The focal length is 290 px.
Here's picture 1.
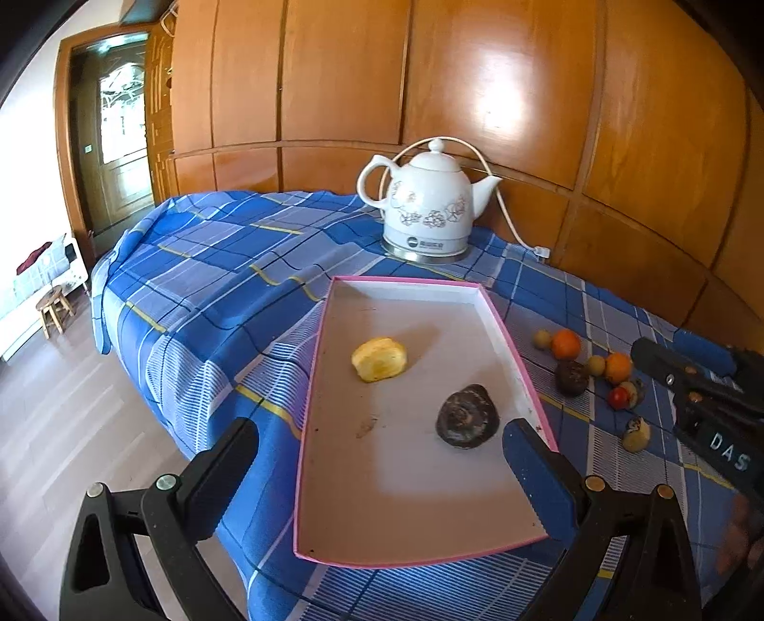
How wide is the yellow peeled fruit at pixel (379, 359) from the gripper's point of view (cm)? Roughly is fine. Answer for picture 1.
About 5 cm
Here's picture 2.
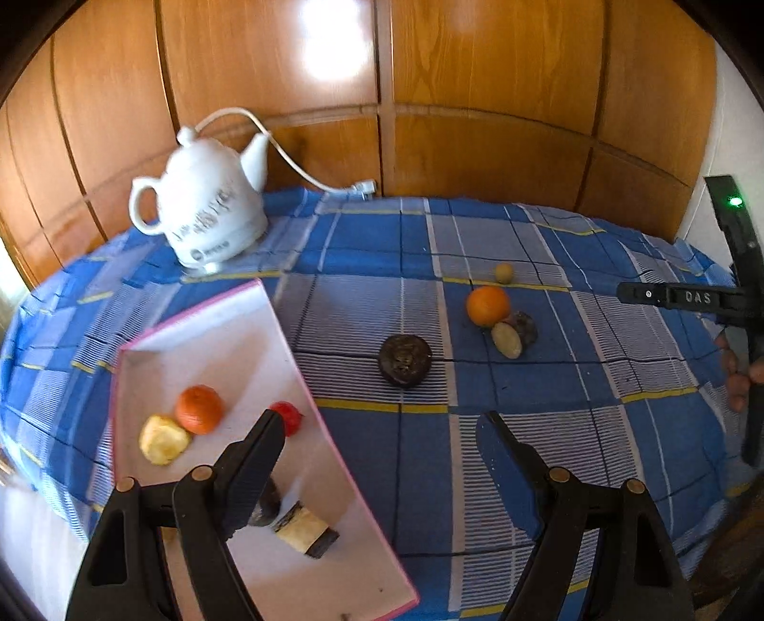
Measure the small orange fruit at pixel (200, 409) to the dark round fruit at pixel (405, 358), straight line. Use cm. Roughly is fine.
About 16 cm
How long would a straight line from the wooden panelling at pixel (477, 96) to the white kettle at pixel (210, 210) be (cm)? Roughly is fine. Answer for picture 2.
About 42 cm
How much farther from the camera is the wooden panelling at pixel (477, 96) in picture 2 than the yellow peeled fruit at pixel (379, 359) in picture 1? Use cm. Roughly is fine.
7 cm
